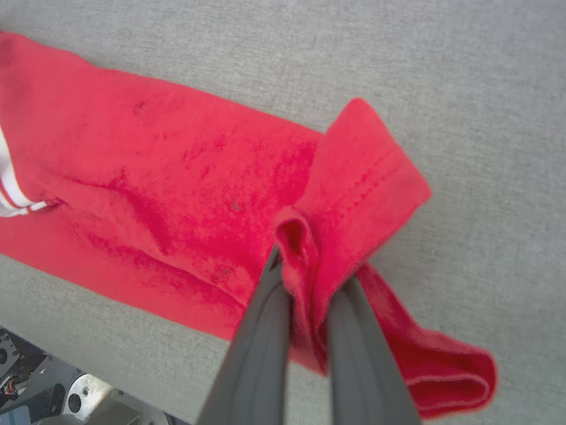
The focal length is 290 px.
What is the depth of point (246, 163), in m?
0.171
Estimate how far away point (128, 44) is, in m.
0.196
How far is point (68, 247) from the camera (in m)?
0.193
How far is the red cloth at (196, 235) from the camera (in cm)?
18.2
